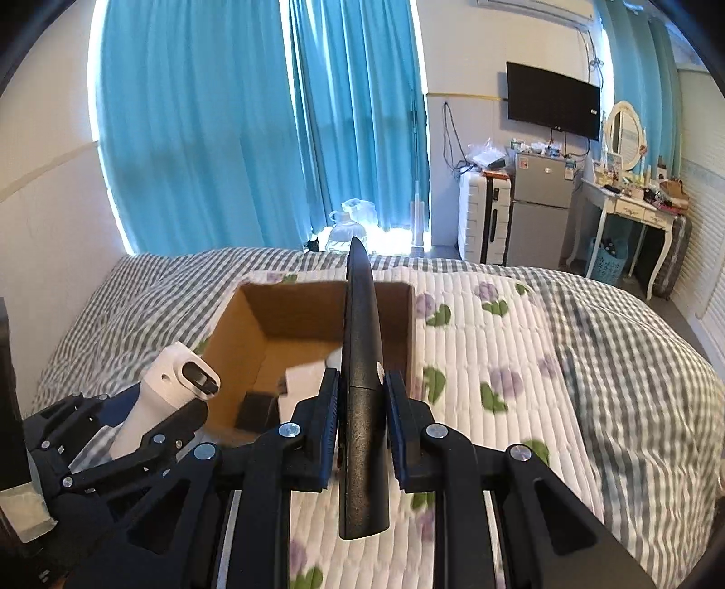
Is the spot at pixel (361, 363) nearer the camera than point (514, 194), or is it the reverse? The spot at pixel (361, 363)
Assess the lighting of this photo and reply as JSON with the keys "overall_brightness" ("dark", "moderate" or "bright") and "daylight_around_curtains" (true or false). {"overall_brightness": "bright", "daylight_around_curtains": true}
Work out how far point (393, 134) is from the camera's viewpoint. Report lengths in centimetres. Approx. 177.4 cm
Identify the one closer to the camera: point (222, 412) or point (505, 506). Point (505, 506)
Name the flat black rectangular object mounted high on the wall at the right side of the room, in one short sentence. It is a flat-screen television.
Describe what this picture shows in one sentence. A black gripper holds a long, dark object upright above a bed with an open cardboard box on it, in a bedroom with blue curtains, a television, a small fridge and a white dressing table.
What's the distance to point (361, 214) from the camera position? Report lengths in centimetres. Approx. 191.8 cm
